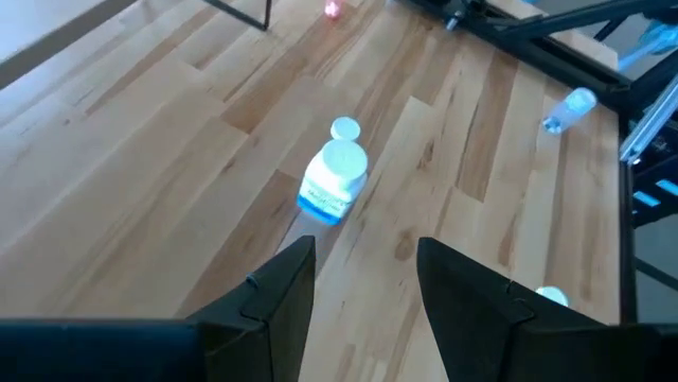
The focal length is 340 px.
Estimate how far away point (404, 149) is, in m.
0.408
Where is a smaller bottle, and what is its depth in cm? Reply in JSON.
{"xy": [580, 101], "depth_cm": 44.7}
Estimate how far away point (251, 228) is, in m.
0.318
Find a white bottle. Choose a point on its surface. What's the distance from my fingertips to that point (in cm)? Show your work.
Where the fingertips would meet: pixel (373, 254), depth: about 11.0 cm
White bottle: pixel (335, 175), depth: about 27.0 cm
Ahead = object depth - fingertip depth = 27.0 - 11.0 = 16.0 cm
Right of the fingertips: about -1.5 cm
Down from the fingertips: about -3.3 cm
Straight-line distance = sqrt(ahead^2 + right^2 + down^2) = sqrt(16.0^2 + (-1.5)^2 + (-3.3)^2) = 16.4 cm
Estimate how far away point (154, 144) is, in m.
0.332
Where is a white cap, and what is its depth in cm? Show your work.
Location: (344, 131)
Edges: (331, 128), (359, 128)
Span in pixels = 359 - 331 = 28 px
Real span: about 2.7 cm
Distance from the camera = focal length * real span / span in pixels = 340 * 2.7 / 28 = 32.8 cm
